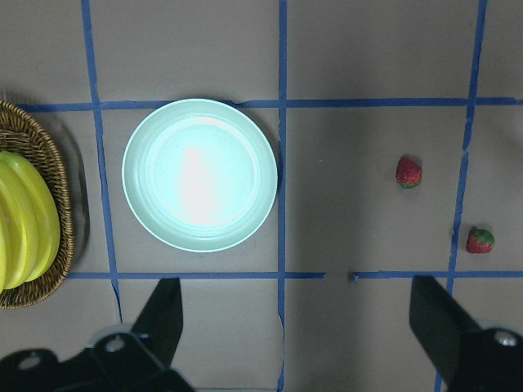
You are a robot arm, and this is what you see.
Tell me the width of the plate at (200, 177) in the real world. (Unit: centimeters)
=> Around 19.6 centimeters, I'd say.
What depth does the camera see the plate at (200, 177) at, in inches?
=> I'd estimate 19.6 inches.
